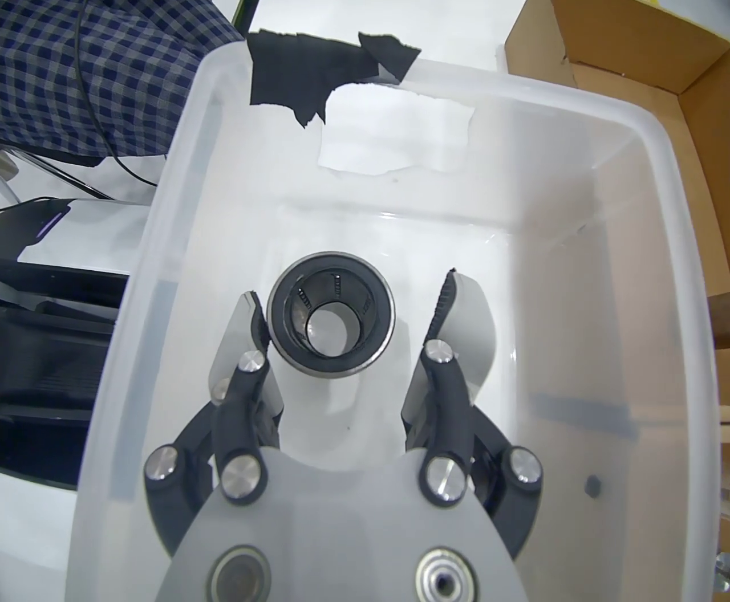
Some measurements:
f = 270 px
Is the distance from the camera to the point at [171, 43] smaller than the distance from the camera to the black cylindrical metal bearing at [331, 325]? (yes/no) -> No.
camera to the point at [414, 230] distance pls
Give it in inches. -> 7.7 in.
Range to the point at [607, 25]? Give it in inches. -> 8.0 in.
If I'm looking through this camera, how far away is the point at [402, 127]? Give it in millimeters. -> 209 mm.
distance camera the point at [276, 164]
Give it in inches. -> 6.3 in.
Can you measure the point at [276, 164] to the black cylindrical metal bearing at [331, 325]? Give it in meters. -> 0.103 m.
